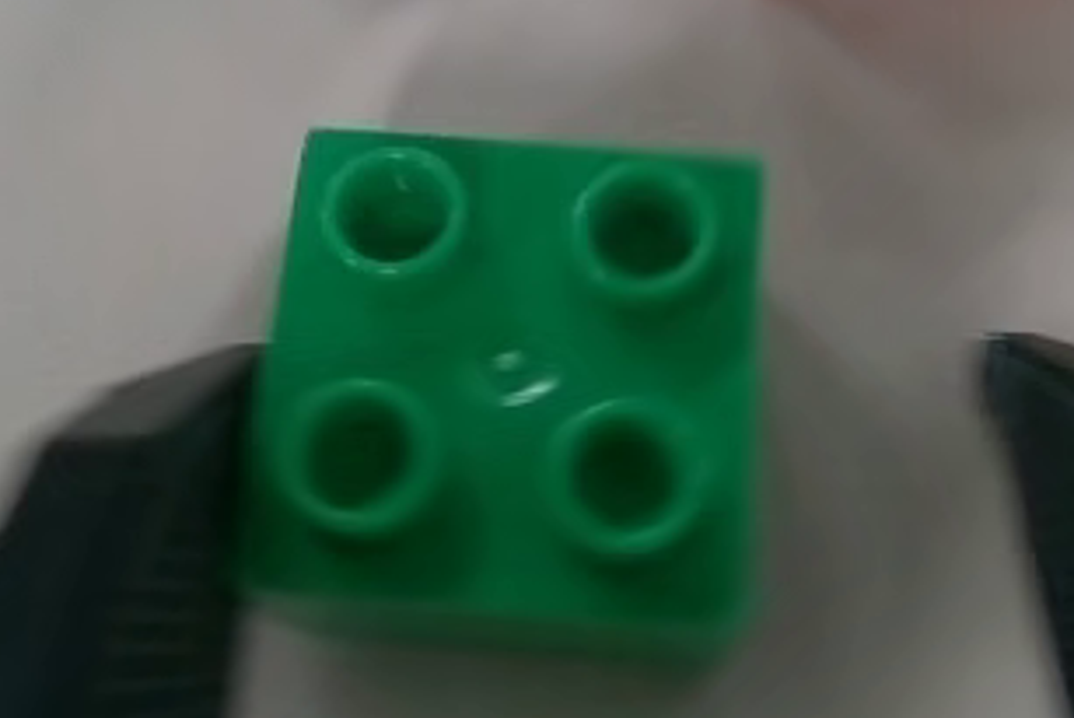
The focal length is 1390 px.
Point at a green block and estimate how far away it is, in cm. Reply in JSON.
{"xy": [505, 394], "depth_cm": 8.9}
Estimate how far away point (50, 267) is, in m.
0.118
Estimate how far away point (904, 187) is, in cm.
11.8
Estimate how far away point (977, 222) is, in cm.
11.6
